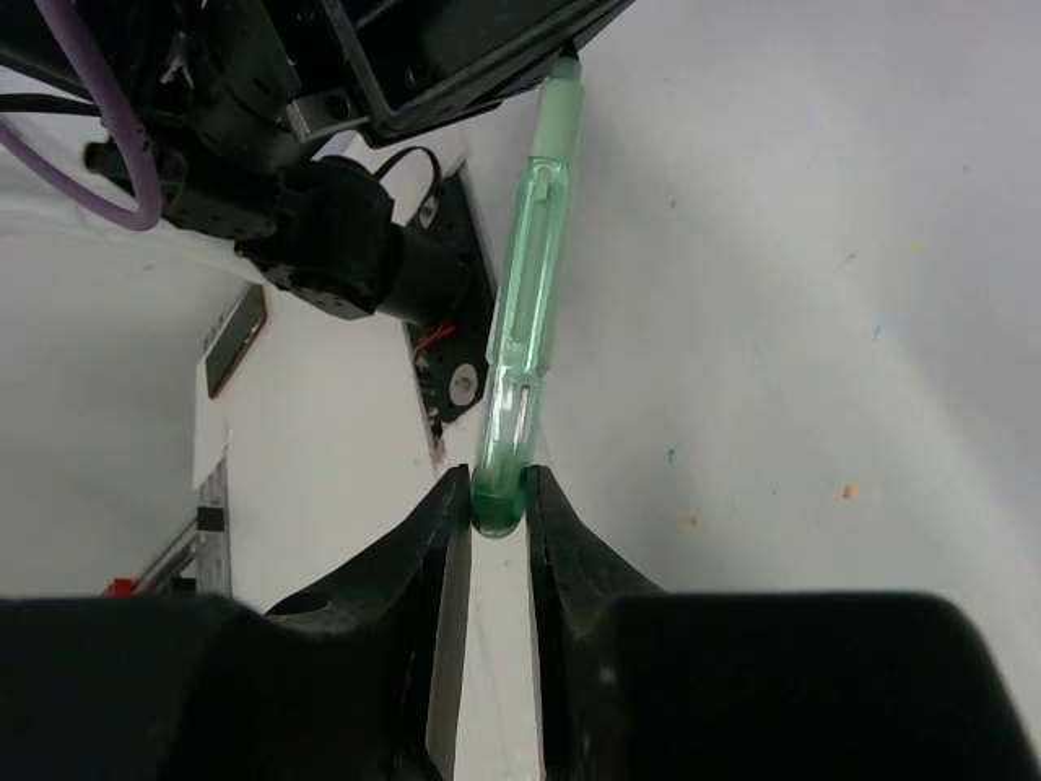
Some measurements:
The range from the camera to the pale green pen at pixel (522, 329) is 13.8 centimeters.
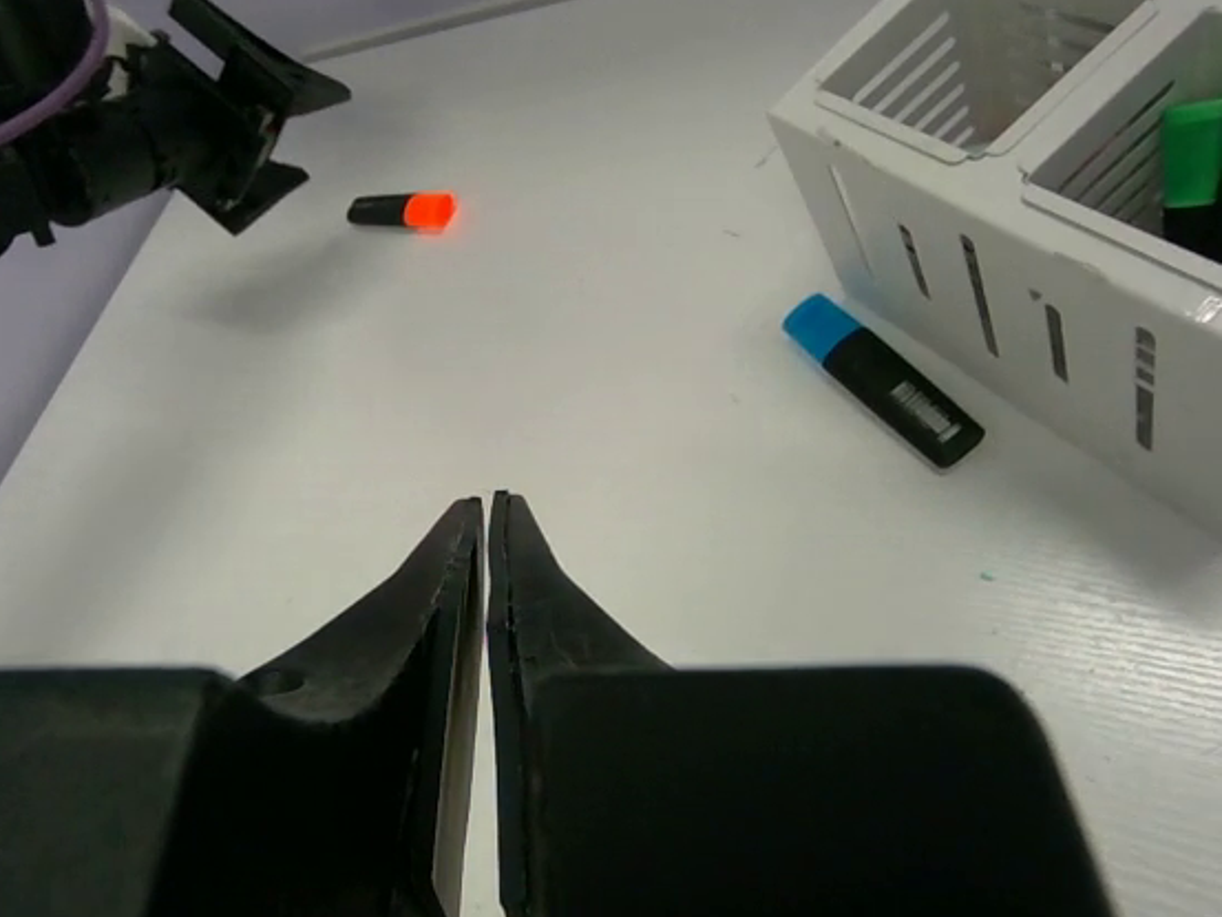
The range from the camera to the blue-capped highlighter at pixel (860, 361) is 38.5 centimeters.
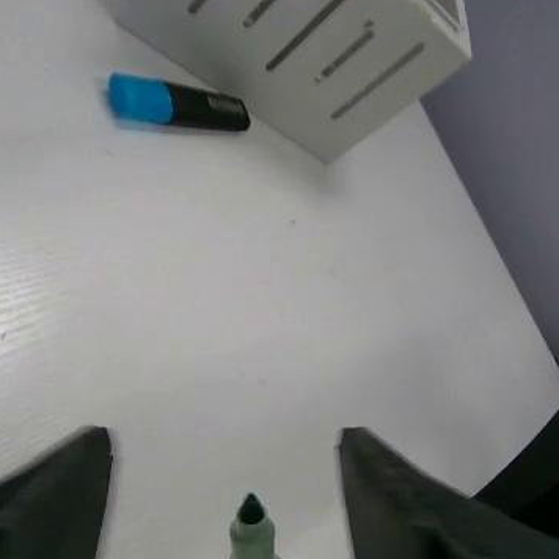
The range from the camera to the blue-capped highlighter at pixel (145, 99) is 34.4 centimeters.
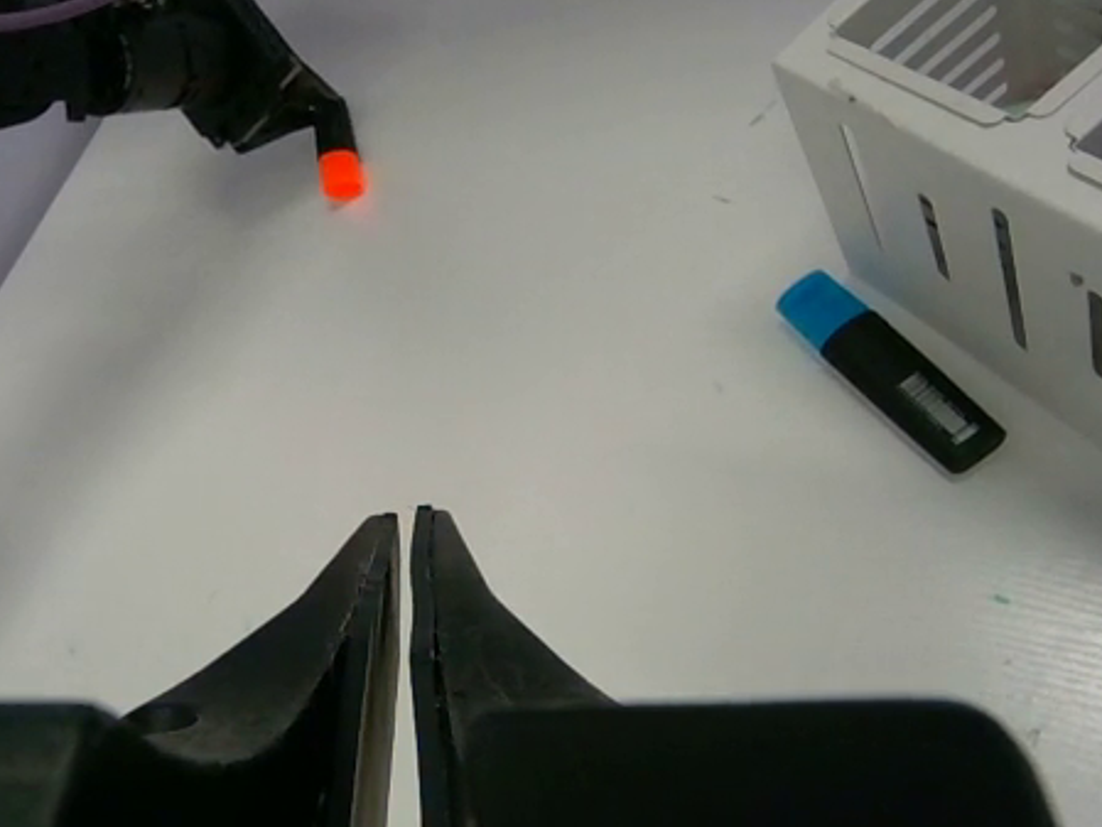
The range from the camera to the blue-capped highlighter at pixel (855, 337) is 38.0 centimeters.
